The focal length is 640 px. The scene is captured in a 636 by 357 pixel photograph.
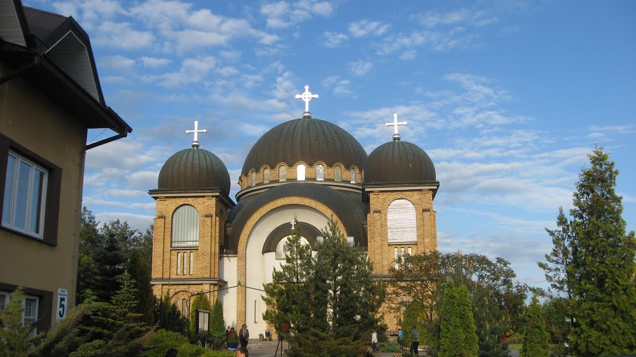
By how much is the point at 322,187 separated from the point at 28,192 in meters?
30.7

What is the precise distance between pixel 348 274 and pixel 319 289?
0.97 meters

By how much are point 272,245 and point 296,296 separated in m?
19.8

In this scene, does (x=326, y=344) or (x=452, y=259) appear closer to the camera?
(x=326, y=344)

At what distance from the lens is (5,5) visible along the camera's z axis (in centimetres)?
916

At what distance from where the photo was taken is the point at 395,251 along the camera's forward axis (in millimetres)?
36688

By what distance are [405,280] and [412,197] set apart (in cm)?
660

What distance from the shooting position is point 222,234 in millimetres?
41188

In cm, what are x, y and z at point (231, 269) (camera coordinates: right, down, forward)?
(-534, 559, 3972)

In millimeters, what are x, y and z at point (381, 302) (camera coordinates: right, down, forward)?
(1984, 3889, 20266)

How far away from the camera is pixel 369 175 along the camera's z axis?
3825 centimetres

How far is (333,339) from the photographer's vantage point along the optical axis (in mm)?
18500

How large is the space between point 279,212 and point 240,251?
3351mm

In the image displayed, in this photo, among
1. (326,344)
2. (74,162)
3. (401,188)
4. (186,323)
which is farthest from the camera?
(401,188)

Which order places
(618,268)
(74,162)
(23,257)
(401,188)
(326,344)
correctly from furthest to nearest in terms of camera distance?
(401,188) → (326,344) → (618,268) → (74,162) → (23,257)

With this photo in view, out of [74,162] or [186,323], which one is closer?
[74,162]

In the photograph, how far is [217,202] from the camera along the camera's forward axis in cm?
4034

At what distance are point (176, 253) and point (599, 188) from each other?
28292mm

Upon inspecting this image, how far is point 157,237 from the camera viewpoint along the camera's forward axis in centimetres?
3938

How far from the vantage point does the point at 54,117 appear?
443 inches

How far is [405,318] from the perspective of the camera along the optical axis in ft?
102

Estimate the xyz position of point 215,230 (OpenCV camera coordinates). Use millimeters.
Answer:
(-6279, 3149, 39344)

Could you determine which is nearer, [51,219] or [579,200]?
[51,219]
